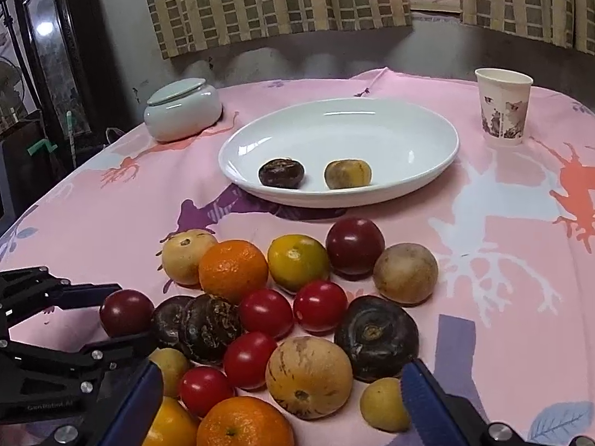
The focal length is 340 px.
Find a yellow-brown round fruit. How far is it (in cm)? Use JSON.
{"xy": [308, 376], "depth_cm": 14.4}
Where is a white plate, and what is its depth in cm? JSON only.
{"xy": [405, 143], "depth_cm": 34.4}
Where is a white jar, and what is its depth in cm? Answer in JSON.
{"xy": [183, 108], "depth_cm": 47.9}
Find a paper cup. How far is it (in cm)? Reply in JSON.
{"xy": [505, 91], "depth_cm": 26.4}
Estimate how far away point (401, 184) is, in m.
0.238
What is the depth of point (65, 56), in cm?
103.7
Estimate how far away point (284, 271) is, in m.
0.210
